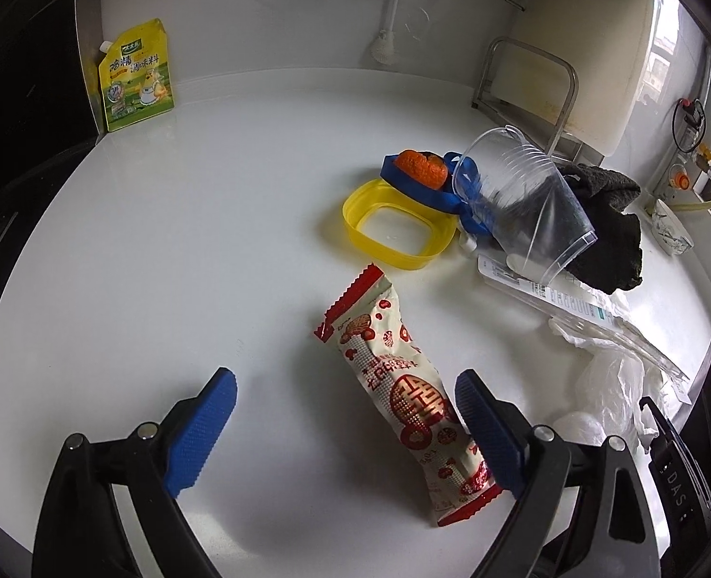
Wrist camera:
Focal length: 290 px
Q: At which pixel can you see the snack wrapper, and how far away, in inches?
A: (x=409, y=396), 4 inches
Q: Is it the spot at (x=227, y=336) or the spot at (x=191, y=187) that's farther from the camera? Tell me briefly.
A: Looks like the spot at (x=191, y=187).
